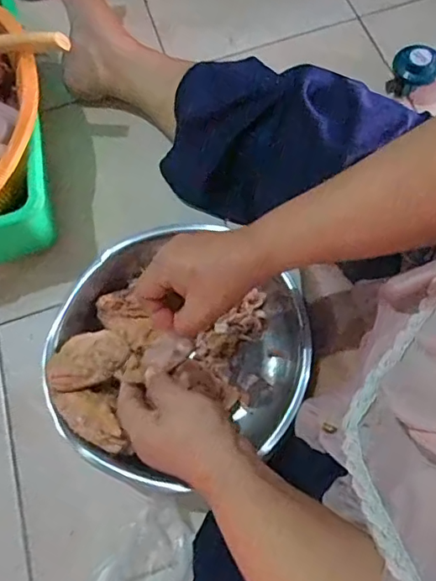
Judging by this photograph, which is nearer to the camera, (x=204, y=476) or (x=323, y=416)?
(x=204, y=476)

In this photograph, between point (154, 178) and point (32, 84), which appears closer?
point (32, 84)

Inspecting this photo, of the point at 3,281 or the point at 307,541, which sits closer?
the point at 307,541

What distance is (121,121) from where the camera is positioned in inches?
28.36

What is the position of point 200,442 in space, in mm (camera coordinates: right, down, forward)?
(-12, 110, 407)

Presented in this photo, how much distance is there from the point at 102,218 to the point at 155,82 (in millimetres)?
194

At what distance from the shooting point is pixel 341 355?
0.54m

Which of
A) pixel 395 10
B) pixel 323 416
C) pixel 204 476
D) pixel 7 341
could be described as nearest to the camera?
pixel 204 476

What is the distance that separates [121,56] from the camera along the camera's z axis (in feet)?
2.23

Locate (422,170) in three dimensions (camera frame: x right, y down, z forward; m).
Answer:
(0.139, -0.082, 0.343)

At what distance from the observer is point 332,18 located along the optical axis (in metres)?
0.78

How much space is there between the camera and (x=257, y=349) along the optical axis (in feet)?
1.98

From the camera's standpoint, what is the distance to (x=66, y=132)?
0.73m

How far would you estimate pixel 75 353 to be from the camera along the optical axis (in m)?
0.53

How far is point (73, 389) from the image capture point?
51.8cm

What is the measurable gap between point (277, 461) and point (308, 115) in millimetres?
336

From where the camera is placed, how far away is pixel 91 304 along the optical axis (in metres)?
0.59

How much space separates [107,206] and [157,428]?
0.36 metres

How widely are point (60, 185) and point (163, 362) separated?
1.183 ft

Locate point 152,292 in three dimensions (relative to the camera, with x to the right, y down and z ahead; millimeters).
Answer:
(-54, 0, 442)

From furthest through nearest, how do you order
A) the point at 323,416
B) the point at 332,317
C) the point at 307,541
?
the point at 332,317, the point at 323,416, the point at 307,541

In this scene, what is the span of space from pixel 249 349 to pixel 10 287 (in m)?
0.30

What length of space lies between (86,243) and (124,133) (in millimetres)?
164
